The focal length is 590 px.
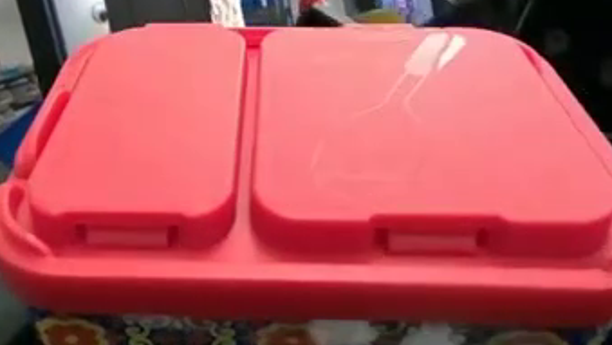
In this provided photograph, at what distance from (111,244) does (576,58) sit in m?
0.175

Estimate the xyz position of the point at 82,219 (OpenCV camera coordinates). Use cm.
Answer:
(-2.3, 0.5, 5.8)

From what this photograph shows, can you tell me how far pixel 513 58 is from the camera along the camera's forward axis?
8.2 centimetres

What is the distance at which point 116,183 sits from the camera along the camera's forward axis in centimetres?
6.1

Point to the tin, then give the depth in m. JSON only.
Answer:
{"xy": [324, 248], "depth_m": 0.061}

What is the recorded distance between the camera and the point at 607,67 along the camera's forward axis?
190 mm

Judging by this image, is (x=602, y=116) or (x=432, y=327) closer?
(x=432, y=327)

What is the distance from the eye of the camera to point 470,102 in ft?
0.246

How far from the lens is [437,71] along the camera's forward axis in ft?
0.259

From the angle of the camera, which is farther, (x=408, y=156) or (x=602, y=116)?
(x=602, y=116)

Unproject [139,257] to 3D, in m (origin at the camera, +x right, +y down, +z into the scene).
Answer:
(-0.017, 0.009, 0.059)

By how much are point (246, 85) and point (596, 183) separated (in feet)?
0.135

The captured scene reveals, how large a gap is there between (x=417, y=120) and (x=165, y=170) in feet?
0.099

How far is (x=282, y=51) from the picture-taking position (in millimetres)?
81

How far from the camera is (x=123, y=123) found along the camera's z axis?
0.068 metres

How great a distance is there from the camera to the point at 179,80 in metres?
0.076

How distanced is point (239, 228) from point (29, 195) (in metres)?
0.022
